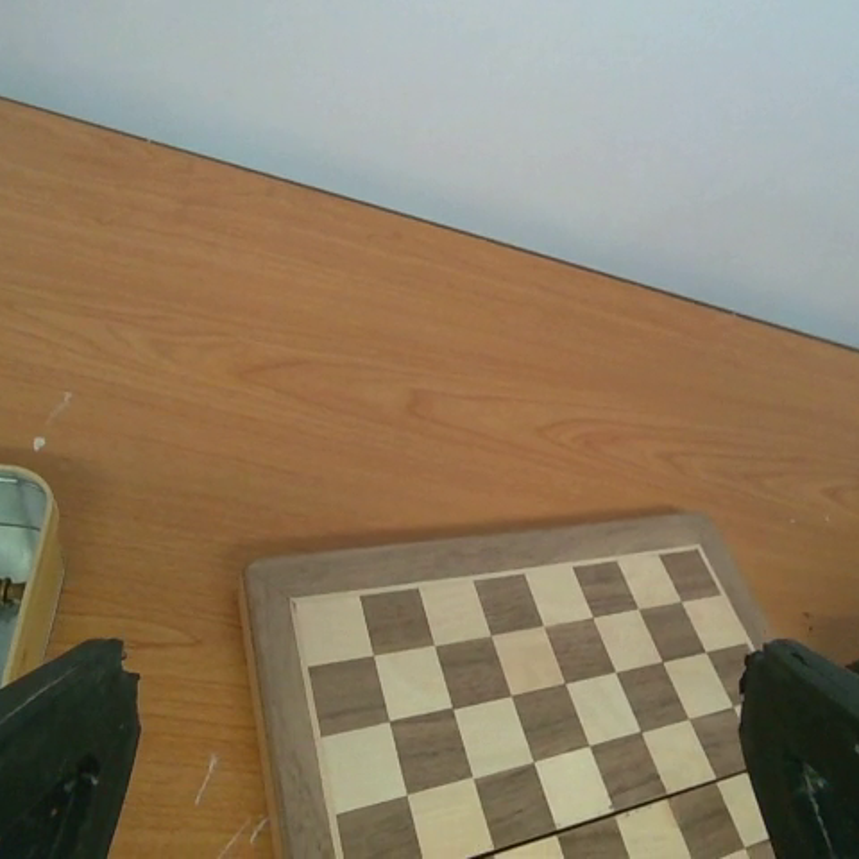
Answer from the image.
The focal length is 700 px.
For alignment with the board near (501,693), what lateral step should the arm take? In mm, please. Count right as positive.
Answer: 30
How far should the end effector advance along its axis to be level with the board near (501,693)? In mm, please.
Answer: 174
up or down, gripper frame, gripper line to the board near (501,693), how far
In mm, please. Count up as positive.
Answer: -176
